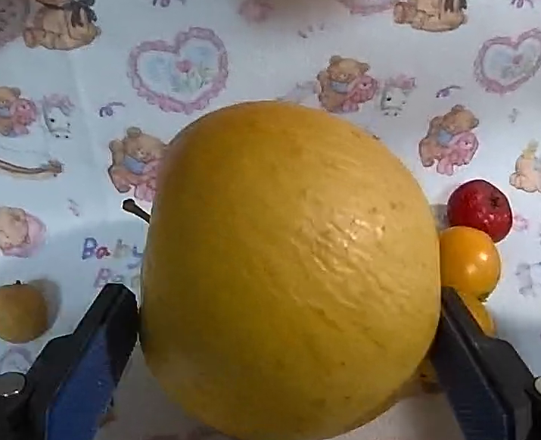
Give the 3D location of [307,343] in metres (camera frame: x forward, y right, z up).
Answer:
(0.082, 0.007, -0.022)

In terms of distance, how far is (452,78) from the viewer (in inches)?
6.55

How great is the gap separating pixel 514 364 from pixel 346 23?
0.395ft

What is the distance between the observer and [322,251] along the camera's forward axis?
0.267ft

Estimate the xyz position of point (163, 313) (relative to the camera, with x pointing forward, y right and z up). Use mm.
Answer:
(92, -22, -19)

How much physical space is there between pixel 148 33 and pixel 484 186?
0.140 metres

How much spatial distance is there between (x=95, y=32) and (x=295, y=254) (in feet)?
0.372

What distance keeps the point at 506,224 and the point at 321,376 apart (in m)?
0.123

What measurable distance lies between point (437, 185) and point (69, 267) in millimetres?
164

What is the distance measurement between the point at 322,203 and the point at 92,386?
0.059 meters

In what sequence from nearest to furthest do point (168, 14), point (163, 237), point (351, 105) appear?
point (163, 237) < point (168, 14) < point (351, 105)

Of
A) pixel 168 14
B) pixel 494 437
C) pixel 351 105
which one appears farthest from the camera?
pixel 351 105

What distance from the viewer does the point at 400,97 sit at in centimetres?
17.1

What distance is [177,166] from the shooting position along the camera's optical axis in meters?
0.096

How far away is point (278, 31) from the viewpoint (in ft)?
0.489

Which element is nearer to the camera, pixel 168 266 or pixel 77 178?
pixel 168 266

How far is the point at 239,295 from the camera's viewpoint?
8.3 cm

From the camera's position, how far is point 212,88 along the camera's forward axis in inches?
6.39

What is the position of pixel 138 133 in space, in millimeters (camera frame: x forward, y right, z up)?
(172, -51, 33)

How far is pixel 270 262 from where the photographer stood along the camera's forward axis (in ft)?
0.268

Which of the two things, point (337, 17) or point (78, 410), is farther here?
point (337, 17)

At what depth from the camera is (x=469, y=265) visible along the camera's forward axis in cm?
14.8
